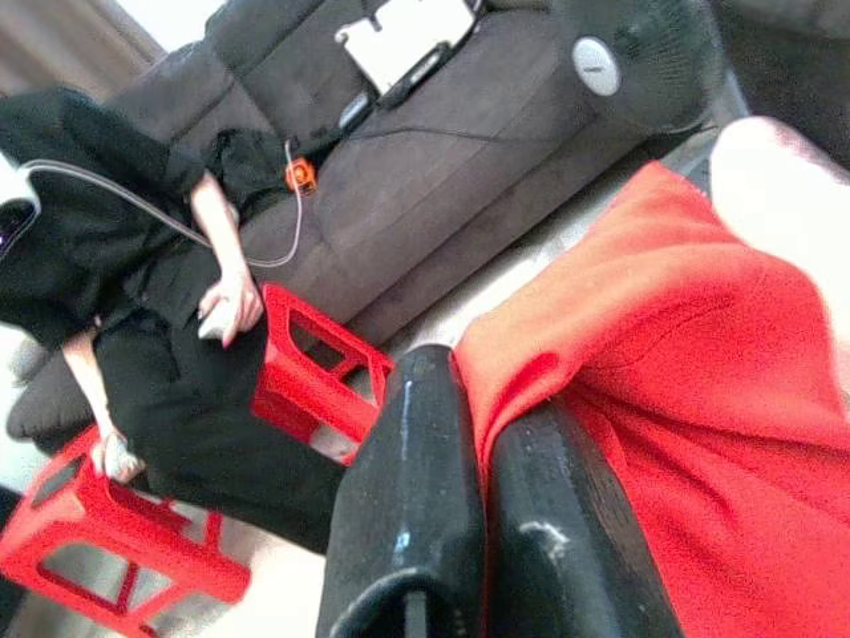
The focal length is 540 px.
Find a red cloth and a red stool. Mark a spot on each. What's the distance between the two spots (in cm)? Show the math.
Red cloth: at (688, 342), depth ≈ 9.0 cm
Red stool: at (72, 505), depth ≈ 100.6 cm
Difference in the image plane ≈ 79.3 cm
Depth difference = 100.6 − 9.0 = 91.6 cm
Distance = √(difference in the image plane² + depth difference²) = √(79.3² + 91.6²) = 121.2 cm
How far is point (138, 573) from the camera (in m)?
1.28
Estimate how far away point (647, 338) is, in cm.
8.6
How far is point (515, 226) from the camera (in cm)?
122.7
